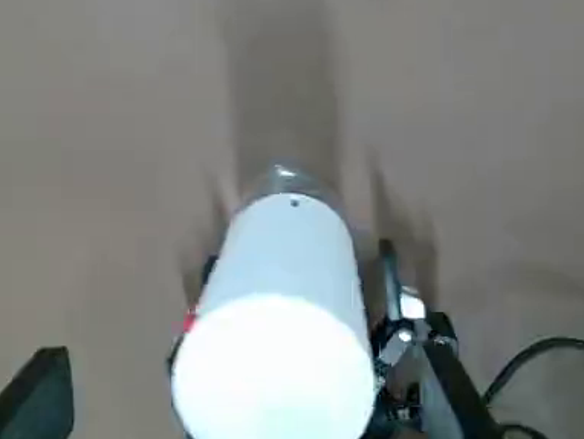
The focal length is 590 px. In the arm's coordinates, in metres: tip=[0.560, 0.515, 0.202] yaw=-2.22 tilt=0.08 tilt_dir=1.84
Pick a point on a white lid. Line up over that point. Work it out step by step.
White lid: pixel (277, 354)
Spot straight below the gripper: (253, 336)
Offset right in the image ≈ 0.006 m
Offset up in the image ≈ -0.005 m
Image right, in the arm's axes = (cos(yaw), sin(yaw)) = (cos(-2.22), sin(-2.22)) = (-0.605, -0.797)
Image up, in the arm's axes = (-sin(yaw), cos(yaw)) = (0.797, -0.605)
Move = offset right * image right + offset up * image up = 0.006 * (-0.605, -0.797) + (-0.005) * (0.797, -0.605) = (-0.008, -0.002) m
New position = tip + move = (0.560, 0.515) + (-0.008, -0.002) = (0.552, 0.513) m
Distance to move = sqrt((-0.008)^2 + (-0.002)^2) = 0.008 m
Lined up to begin with (within 0.02 m)? 0.008 < 0.02, so yes
